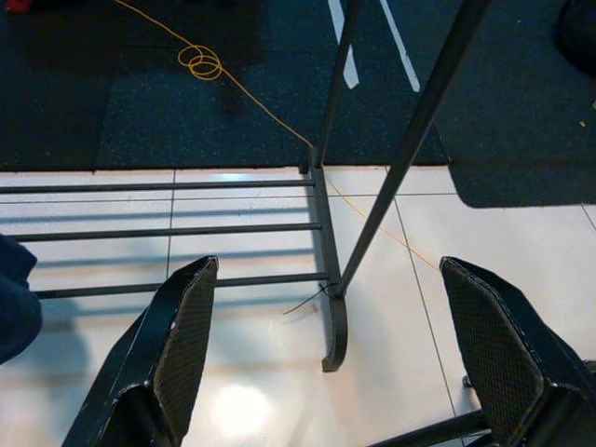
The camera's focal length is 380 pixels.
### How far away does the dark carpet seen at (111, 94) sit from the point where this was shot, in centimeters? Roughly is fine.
Approx. 104 centimeters.

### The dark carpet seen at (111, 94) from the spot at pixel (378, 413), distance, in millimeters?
Approx. 1020 millimeters.

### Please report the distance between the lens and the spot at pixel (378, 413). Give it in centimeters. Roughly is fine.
Approx. 70 centimeters.

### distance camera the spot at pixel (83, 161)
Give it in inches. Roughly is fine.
Approx. 36 inches.

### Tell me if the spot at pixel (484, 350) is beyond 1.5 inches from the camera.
Yes.

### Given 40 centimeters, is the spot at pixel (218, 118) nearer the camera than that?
No.

